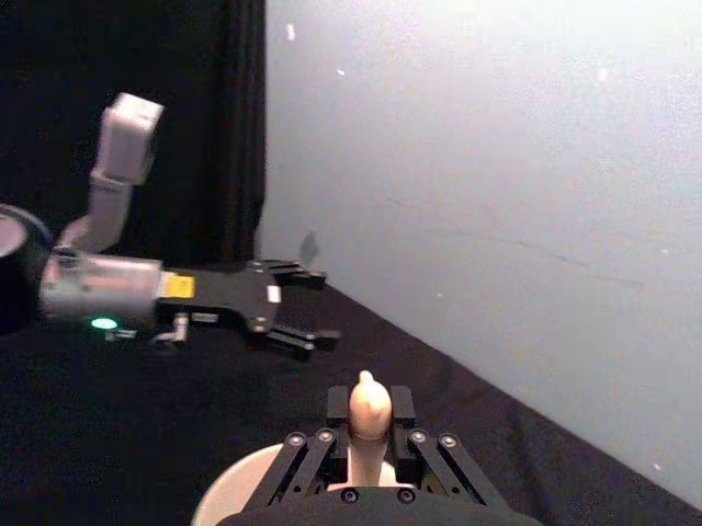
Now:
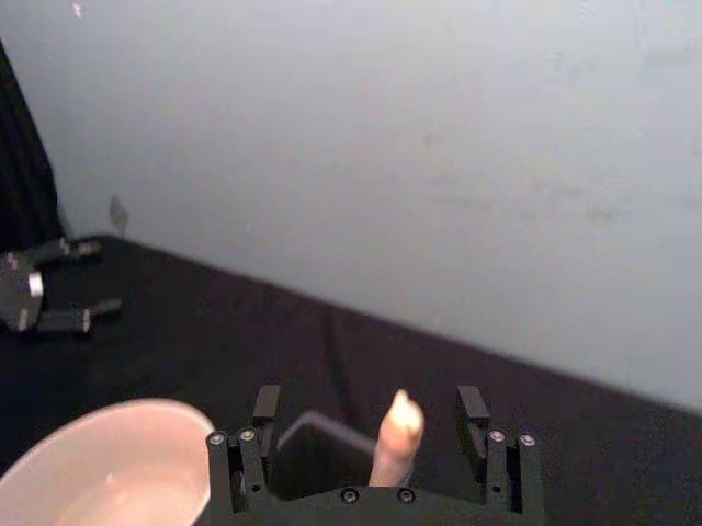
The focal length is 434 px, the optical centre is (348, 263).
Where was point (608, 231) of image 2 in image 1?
out of view
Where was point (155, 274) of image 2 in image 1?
[333, 311]
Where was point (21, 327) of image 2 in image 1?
[257, 329]
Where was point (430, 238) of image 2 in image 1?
[674, 360]
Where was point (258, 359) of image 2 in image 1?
[436, 433]
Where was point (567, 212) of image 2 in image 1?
out of view
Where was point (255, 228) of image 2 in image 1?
[447, 294]
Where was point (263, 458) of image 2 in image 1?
on the gripper
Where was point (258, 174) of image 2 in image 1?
[469, 243]
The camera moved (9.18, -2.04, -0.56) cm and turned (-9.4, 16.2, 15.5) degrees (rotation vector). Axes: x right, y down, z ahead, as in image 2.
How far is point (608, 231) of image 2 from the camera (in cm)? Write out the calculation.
Same point in image 1: out of view, so can't triangulate
Depth ≈ 36.9 cm
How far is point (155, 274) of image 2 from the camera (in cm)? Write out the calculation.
Same point in image 1: (333, 311)
Lens distortion: small
Corrected for the turn = (333, 311) rotated by (9.4, -16.2, -15.5) degrees = (212, 260)
Shift in x = 212 − 155 = 57 px
Pixels from centre = 212 − 348 = -136 px
Depth = (focal length × move right − pixels from centre × move ahead) ÷ shift = (434 × 9.18 − (-136) × (-0.56)) ÷ 57 = (3984.12 − 76.16) ÷ 57 = 3907.96 ÷ 57 = 68.6 cm
